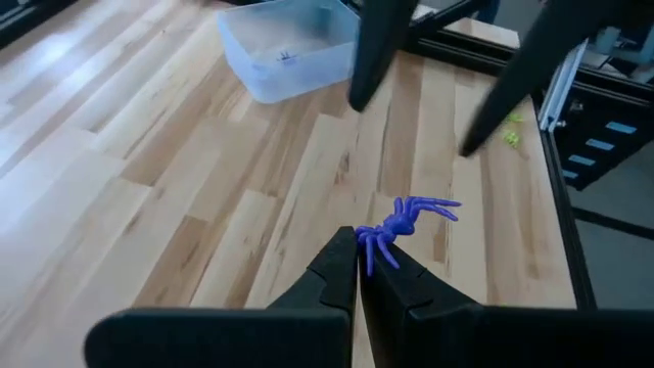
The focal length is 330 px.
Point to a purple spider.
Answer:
(403, 224)

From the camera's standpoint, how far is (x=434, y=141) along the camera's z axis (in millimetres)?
443

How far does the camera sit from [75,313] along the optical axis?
0.263 m

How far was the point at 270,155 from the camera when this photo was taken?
38.7cm

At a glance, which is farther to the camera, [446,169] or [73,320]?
[446,169]

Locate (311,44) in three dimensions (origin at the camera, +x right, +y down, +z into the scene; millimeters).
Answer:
(-28, -227, 526)

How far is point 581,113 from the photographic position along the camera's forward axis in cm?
56.3

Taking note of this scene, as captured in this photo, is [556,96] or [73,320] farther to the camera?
[556,96]

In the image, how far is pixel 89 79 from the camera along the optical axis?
0.414 metres

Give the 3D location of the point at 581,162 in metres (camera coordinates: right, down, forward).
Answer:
(0.488, -0.048, 0.631)

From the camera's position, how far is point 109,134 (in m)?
0.369

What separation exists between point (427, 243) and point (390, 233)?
269 mm

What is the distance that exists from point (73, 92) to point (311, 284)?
0.470 meters

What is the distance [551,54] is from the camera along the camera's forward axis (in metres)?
0.079

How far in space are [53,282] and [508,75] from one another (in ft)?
1.156

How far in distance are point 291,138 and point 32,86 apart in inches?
12.45

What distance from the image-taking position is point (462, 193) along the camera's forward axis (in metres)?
0.397
